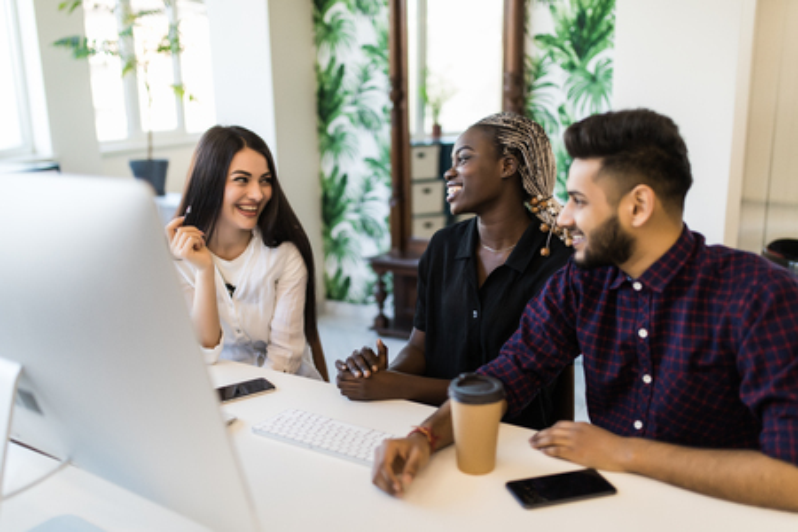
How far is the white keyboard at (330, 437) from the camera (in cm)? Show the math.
Opposite edges: (253, 426), (373, 459)
Actual size across the view ~ 20.8 cm
Size in pixels = sqrt((373 - 253)**2 + (459 - 426)**2) = 124 px
Focal length ~ 680 px
Distance from the camera = focal length * actual size / size in pixels = 680 * 20.8 / 124 = 114.1 cm
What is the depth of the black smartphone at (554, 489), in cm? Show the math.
Opposite edges: (512, 495), (607, 480)
Actual size across the view ~ 13.4 cm
Size in pixels = sqrt((607 - 512)**2 + (495 - 480)**2) = 96 px
Distance from the camera = focal length * actual size / size in pixels = 680 * 13.4 / 96 = 94.9 cm
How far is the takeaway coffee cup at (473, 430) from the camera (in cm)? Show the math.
Opposite edges: (477, 373), (477, 475)
Actual size across the view ~ 14.7 cm
Size in pixels = 475 - 373 = 102 px
Distance from the camera = focal length * actual size / size in pixels = 680 * 14.7 / 102 = 98.0 cm
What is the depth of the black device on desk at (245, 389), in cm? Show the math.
Opposite edges: (218, 395), (270, 382)
Actual size across the view ~ 10.7 cm
Size in pixels = sqrt((270 - 218)**2 + (395 - 382)**2) = 54 px
Distance from the camera = focal length * actual size / size in pixels = 680 * 10.7 / 54 = 134.7 cm
